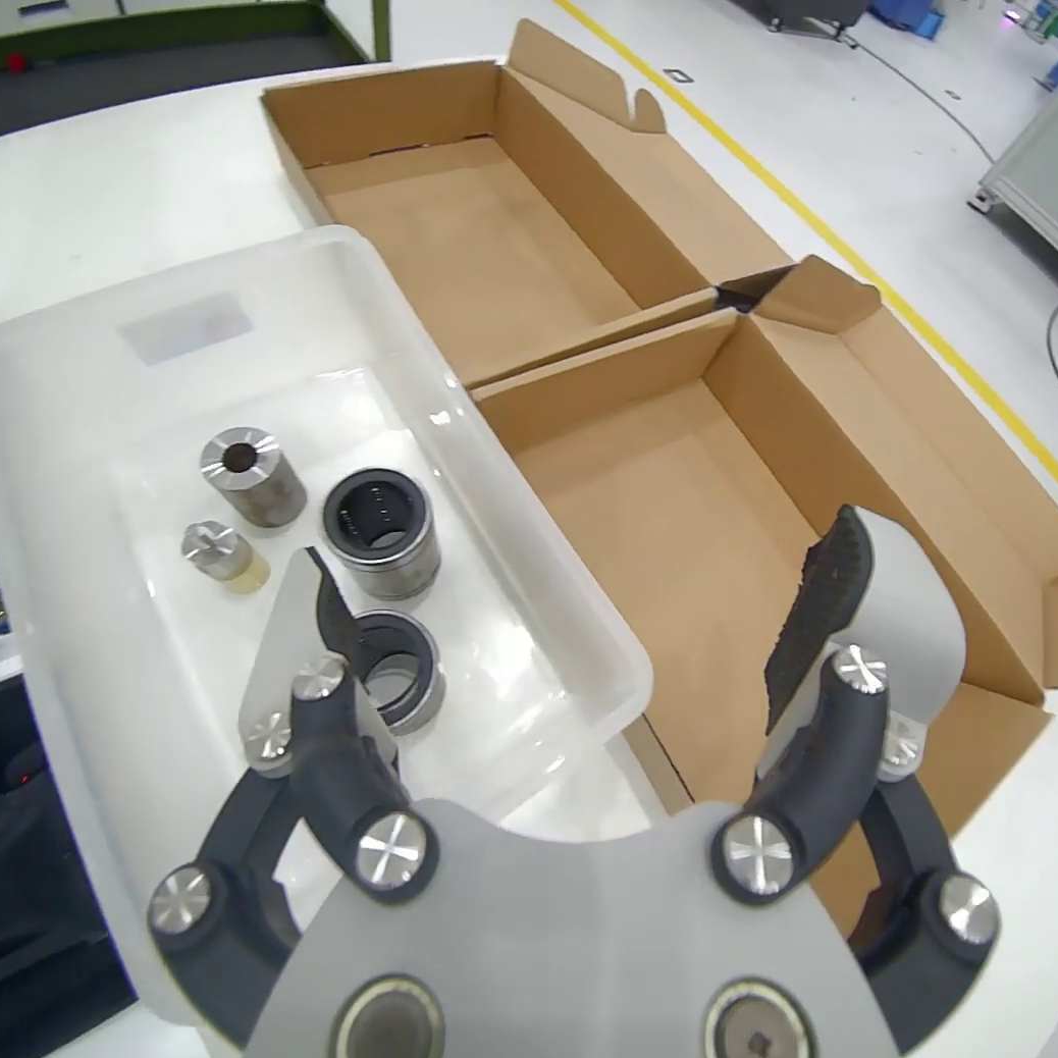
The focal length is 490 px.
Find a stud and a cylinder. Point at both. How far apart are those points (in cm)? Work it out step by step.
Stud: at (216, 554), depth ≈ 23.8 cm
Cylinder: at (250, 475), depth ≈ 25.2 cm
Offset across the image ≈ 4.1 cm
Depth offset = 25.2 − 23.8 = 1.4 cm
Distance = √(offset across the image² + depth offset²) = √(4.1² + 1.4²) = 4.3 cm
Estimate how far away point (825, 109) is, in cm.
227.0
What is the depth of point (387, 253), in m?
0.392
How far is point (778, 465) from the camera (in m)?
0.373
